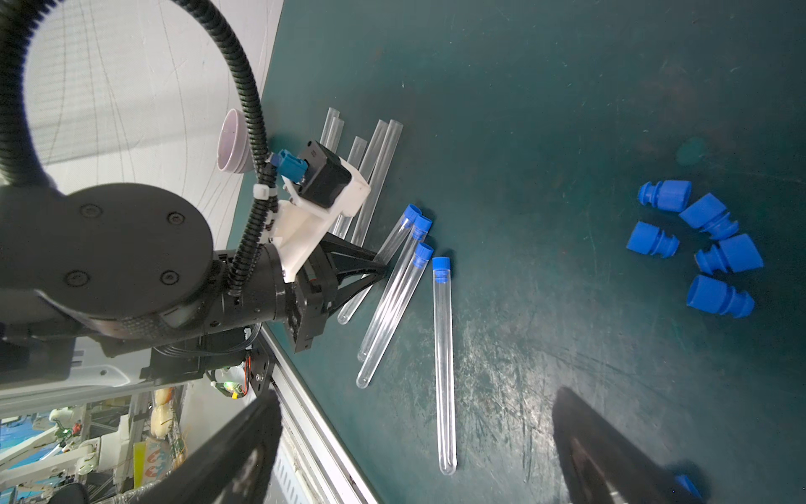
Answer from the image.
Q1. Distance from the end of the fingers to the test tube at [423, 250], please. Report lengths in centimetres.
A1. around 18 centimetres

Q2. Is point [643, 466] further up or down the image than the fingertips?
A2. down

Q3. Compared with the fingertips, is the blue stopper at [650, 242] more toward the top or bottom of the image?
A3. top

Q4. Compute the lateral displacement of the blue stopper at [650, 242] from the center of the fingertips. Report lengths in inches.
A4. 5 inches right

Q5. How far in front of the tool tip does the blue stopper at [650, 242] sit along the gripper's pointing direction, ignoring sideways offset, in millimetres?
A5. around 80 millimetres

